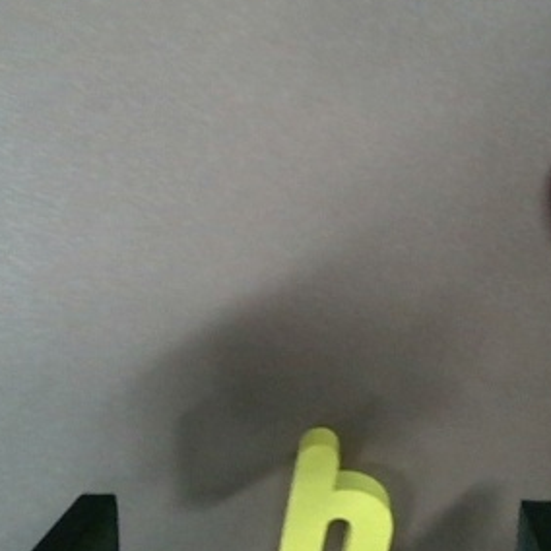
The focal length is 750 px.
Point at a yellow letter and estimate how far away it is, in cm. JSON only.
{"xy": [326, 493], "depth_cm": 16.2}
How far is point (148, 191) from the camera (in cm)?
15.3
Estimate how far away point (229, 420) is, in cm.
16.4
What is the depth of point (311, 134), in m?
0.15
